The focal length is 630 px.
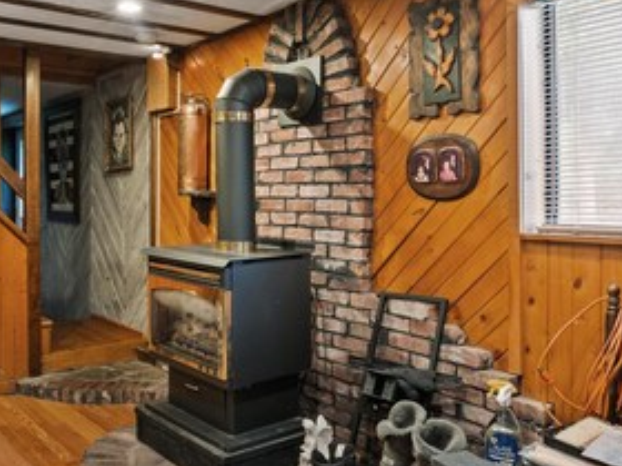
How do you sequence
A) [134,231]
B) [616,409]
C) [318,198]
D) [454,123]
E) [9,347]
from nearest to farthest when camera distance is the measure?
[616,409], [454,123], [318,198], [9,347], [134,231]

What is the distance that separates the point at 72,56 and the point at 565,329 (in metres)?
3.80

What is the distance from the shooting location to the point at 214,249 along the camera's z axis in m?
3.09

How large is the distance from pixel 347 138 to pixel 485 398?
1314mm

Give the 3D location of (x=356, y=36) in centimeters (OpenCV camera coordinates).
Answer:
(21, -99, 319)

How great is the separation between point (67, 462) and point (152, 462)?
505 millimetres

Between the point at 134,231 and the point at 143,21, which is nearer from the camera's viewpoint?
the point at 143,21

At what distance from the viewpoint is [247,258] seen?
2.75m

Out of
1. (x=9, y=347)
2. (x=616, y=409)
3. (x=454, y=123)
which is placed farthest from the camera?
(x=9, y=347)

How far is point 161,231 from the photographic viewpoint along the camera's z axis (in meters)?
4.63

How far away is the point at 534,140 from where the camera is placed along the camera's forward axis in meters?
2.59

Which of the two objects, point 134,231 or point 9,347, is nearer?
point 9,347

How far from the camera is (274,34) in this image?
3.52 meters

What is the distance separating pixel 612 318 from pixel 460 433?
63 cm

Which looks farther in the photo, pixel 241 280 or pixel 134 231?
pixel 134 231

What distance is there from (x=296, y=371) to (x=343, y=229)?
738mm

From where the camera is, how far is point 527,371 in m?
2.61

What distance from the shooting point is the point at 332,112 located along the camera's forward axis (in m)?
3.24

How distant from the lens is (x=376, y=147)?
313 centimetres

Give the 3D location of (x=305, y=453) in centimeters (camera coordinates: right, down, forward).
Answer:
(-4, 91, 271)

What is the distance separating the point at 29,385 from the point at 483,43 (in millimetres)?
3332

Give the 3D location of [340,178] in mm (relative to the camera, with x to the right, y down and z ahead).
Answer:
(129, -276, 3210)

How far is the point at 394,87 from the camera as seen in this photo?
304 centimetres
